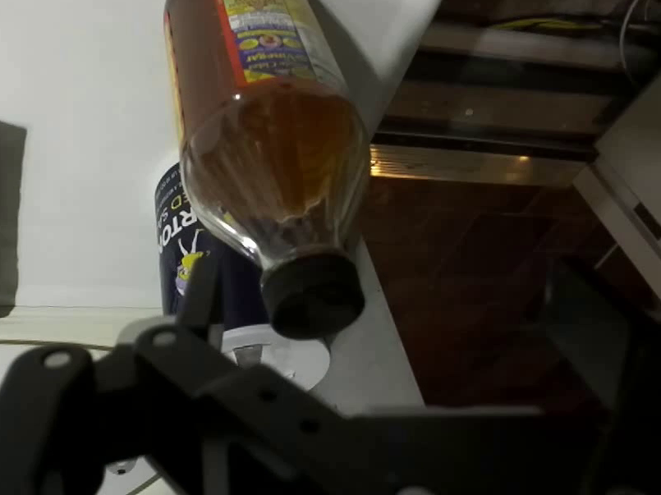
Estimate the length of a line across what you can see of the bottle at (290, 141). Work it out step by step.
Real size ≈ 6.6 cm
Endpoints: (180, 154), (367, 132)
Apparent size = √((367 − 180)² + (154 − 132)²) = 188 px
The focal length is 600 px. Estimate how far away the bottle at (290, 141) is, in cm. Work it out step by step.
Depth = focal length × real size ÷ apparent size = 600 × 6.6 ÷ 188 = 21.1 cm
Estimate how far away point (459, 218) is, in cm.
175.8
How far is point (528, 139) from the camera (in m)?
1.61
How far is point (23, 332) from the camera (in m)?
0.45
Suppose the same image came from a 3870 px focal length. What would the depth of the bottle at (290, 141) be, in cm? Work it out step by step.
Depth = focal length × real size ÷ apparent size = 3870 × 6.6 ÷ 188 = 135.9 cm
